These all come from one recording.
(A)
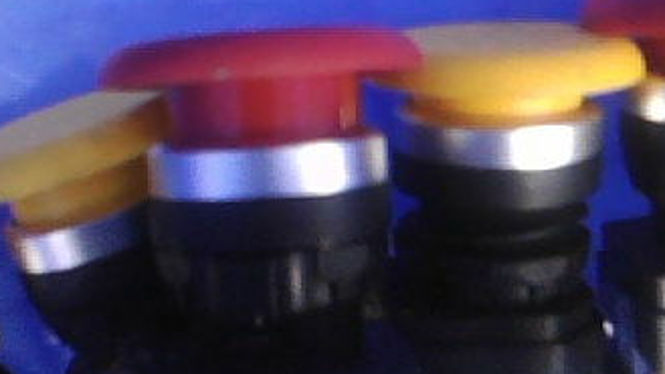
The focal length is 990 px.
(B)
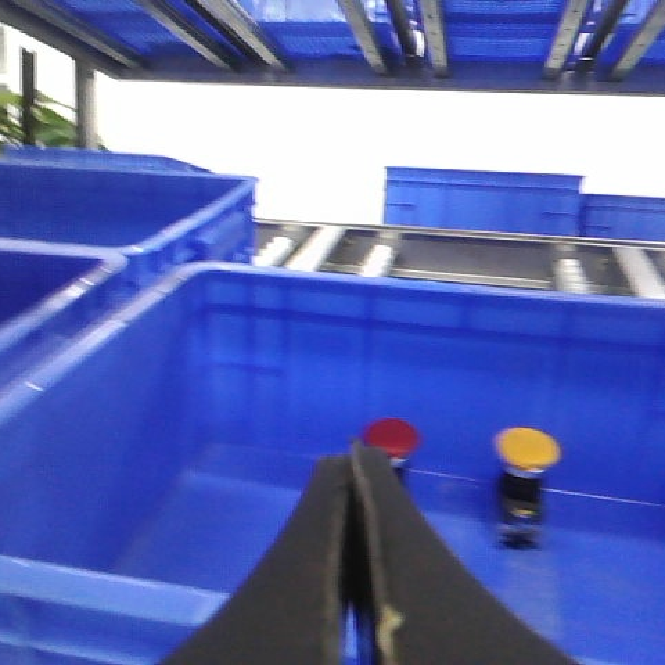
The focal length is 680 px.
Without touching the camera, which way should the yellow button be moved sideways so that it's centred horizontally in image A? left
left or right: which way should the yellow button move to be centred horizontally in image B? left
